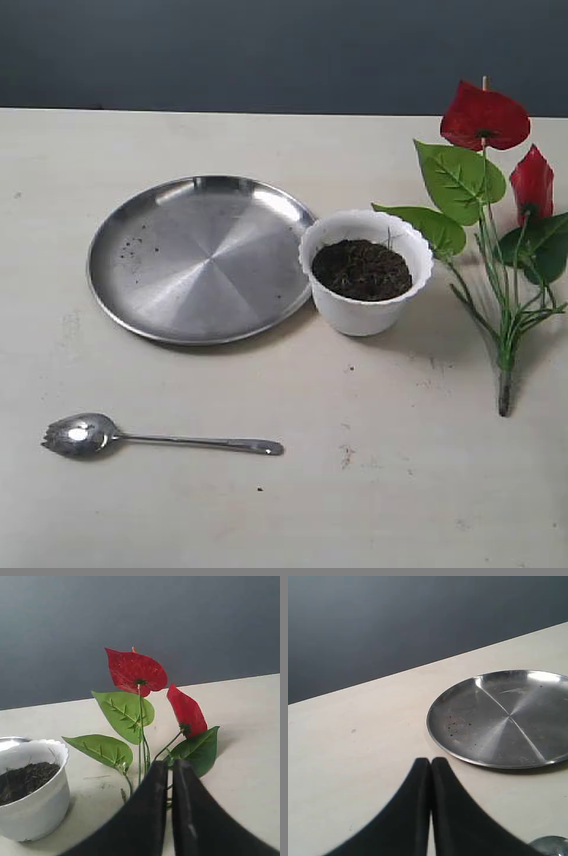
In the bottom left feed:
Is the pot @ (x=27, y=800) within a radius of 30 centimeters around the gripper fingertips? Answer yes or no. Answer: yes
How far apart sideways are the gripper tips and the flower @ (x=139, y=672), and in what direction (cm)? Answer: 4.6 centimeters left
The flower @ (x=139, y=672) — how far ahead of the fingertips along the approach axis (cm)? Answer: 34.2 centimeters
